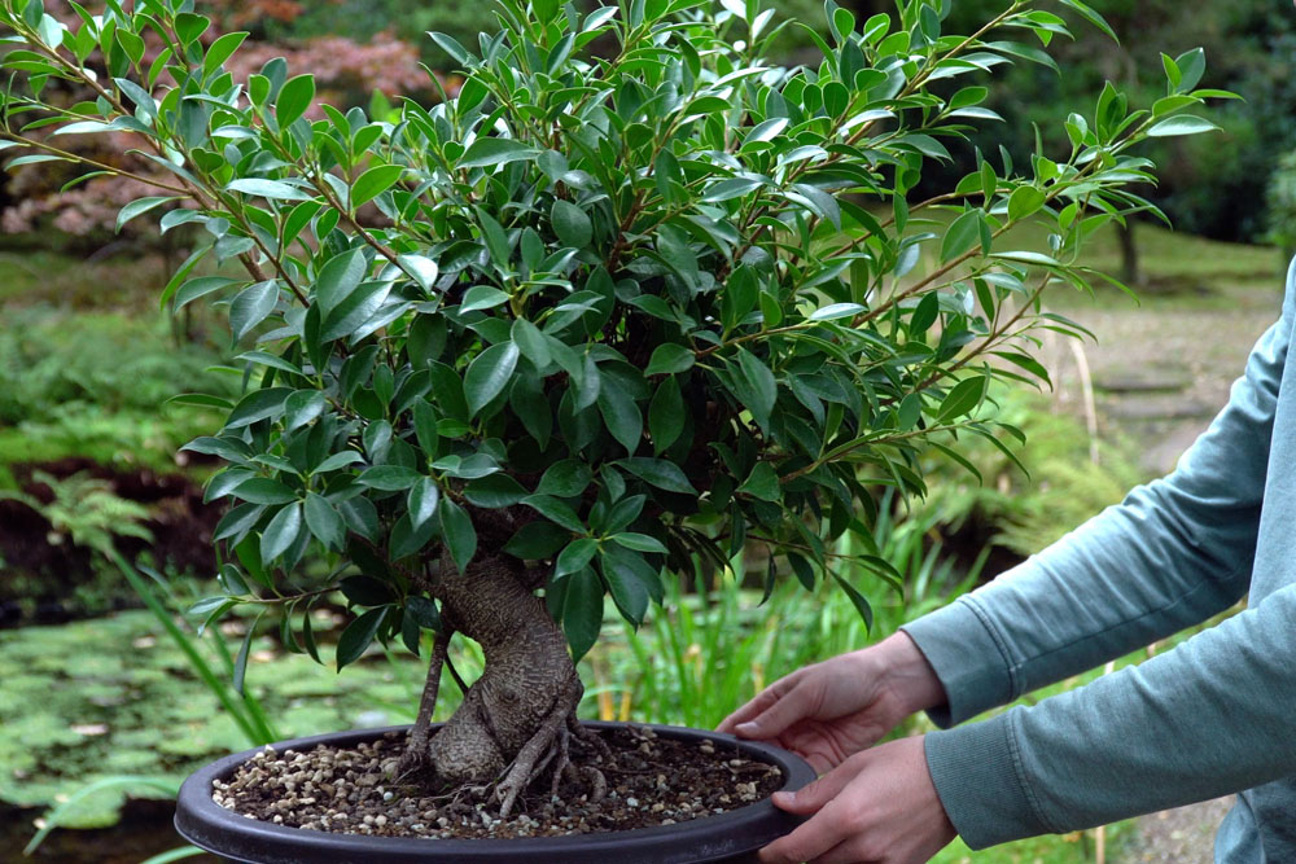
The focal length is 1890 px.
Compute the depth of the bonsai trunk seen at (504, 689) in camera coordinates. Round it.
1.4 m.

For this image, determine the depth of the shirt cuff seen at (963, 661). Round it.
1.5 m.

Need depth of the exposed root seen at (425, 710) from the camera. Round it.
1.4 m.

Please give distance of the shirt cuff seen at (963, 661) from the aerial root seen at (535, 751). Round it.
0.4 m.

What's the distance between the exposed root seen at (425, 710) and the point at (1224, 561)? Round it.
0.7 m.

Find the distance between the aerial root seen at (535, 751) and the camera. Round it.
1.3 m.

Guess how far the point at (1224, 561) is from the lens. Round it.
1.6 m.

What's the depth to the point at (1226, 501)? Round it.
1.6 m.

